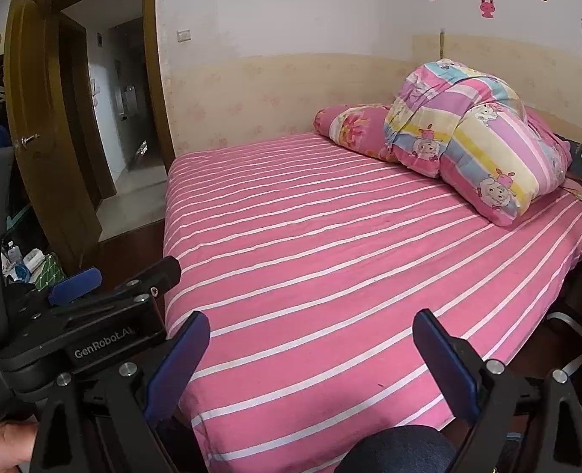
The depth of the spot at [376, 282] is 0.473 meters.
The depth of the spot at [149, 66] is 1.228 meters.
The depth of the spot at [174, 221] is 0.759 meters.
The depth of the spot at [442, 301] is 0.407 meters.
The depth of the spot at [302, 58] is 1.571 meters.
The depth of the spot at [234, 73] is 1.477 meters.
